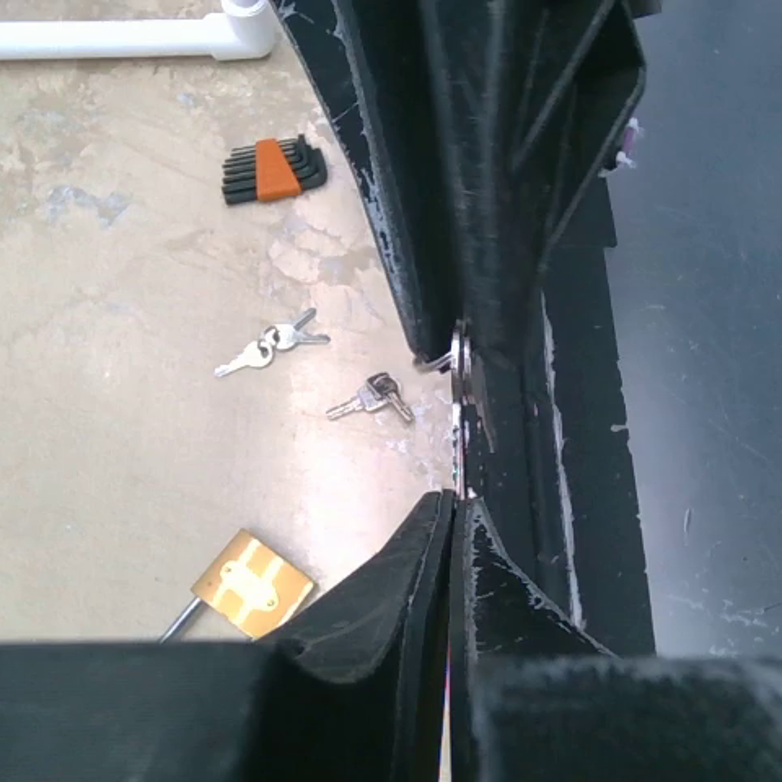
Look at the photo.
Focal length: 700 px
Q1. Straight-line distance, gripper fingertips to the silver key @ (285, 334), in centimetres? Don't use digits.
A1. thirty-six centimetres

